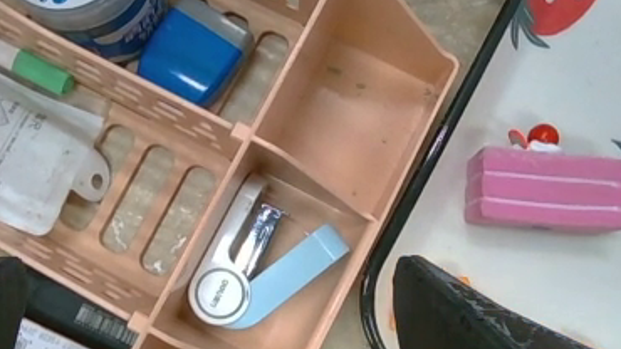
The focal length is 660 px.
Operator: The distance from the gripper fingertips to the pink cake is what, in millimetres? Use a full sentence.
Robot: From the end effector fingertips to the pink cake it is 196 mm.
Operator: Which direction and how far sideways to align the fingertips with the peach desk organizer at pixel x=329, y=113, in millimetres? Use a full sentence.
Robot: The left/right gap between the gripper fingers and the peach desk organizer measures 53 mm right.
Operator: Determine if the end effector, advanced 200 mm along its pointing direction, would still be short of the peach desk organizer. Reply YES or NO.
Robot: NO
